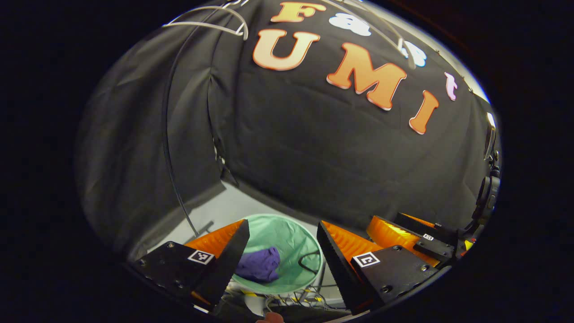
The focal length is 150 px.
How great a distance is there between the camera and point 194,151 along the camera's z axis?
0.719 m

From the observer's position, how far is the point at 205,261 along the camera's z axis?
57 mm

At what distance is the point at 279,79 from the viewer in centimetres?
56.0

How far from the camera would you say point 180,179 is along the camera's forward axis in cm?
64.2

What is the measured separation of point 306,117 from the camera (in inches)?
24.27

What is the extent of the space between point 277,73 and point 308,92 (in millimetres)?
185

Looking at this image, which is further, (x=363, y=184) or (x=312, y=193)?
(x=312, y=193)

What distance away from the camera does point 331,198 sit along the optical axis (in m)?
0.775

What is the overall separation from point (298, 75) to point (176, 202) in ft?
3.183

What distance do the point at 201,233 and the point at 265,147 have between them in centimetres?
63.3

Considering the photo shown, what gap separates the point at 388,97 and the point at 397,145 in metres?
0.260

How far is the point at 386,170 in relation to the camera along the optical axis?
0.600m

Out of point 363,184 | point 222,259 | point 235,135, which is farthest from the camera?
point 235,135

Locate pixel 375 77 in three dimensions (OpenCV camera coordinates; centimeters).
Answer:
(39.0, -43.0, 42.6)

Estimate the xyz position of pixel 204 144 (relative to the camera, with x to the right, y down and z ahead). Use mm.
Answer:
(-504, -140, 773)

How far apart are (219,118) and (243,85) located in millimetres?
276

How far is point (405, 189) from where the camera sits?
568mm

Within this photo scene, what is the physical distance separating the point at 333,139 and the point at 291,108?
251 millimetres

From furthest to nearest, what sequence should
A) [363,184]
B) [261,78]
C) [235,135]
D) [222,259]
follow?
[235,135] → [363,184] → [261,78] → [222,259]

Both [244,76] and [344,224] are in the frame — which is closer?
[244,76]

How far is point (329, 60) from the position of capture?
44.9 centimetres

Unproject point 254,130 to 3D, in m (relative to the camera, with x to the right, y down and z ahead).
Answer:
(-0.173, -0.205, 0.728)

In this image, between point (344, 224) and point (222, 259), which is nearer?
point (222, 259)
